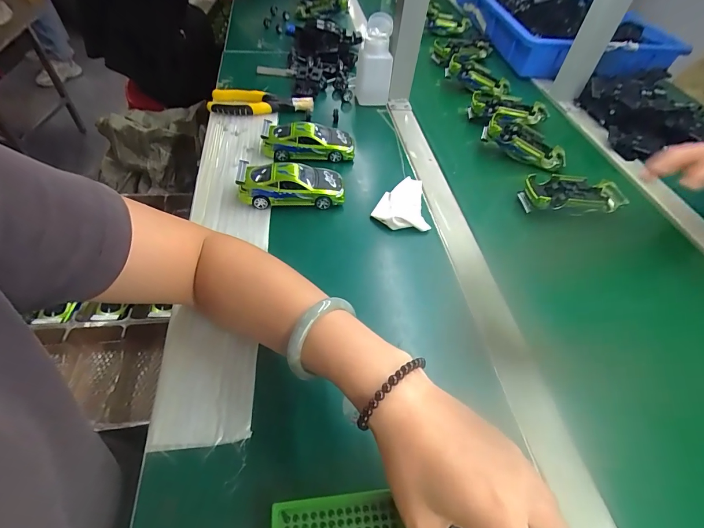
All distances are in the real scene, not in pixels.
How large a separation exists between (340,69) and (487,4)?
0.616 meters

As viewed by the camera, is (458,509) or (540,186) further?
(540,186)

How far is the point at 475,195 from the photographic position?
613mm

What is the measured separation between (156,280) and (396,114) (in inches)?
20.44

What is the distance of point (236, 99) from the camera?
586mm

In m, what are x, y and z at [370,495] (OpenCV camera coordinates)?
(0.013, 0.161, 0.252)

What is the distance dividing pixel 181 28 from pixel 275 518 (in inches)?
49.56

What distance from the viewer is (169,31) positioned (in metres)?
1.036

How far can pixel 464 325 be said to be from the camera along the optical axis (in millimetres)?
509

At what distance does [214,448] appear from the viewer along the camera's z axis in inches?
11.08

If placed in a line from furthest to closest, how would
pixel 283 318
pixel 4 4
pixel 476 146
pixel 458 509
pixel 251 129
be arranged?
1. pixel 4 4
2. pixel 476 146
3. pixel 251 129
4. pixel 283 318
5. pixel 458 509

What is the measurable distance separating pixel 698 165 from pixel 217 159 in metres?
0.590

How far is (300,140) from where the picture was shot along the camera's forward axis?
499 mm

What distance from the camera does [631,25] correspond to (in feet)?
2.548

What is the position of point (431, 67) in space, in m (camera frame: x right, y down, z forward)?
(0.178, -0.439, 0.795)

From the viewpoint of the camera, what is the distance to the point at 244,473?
27.3 cm

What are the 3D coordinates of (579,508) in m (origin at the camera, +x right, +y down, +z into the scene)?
(0.173, 0.186, 0.275)

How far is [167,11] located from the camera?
1.022 meters

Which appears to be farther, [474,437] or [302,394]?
[302,394]

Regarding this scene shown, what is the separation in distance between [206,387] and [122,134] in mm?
713

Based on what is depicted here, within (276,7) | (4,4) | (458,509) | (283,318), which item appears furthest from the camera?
(4,4)

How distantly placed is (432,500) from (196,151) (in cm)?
88.0

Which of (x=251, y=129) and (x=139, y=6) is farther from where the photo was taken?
(x=139, y=6)
